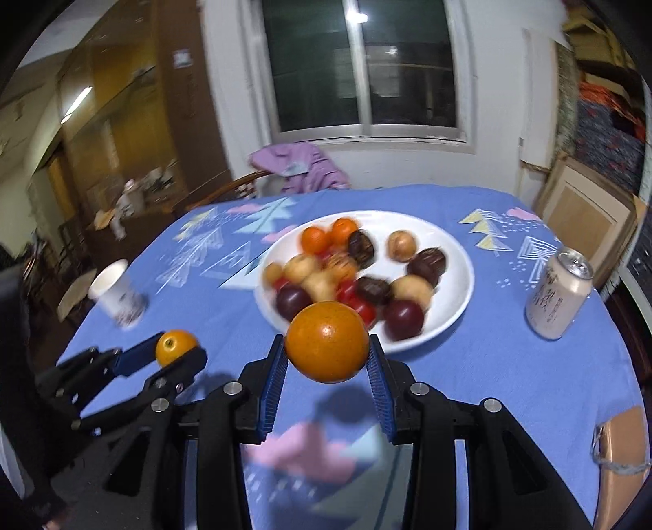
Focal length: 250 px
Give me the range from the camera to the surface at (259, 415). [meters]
Approximately 0.068 m.
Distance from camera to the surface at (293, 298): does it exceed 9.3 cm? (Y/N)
Y.
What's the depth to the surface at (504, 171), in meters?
Approximately 1.045 m.
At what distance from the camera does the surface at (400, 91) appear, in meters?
Approximately 1.026 m.
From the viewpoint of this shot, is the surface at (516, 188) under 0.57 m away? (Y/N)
N.
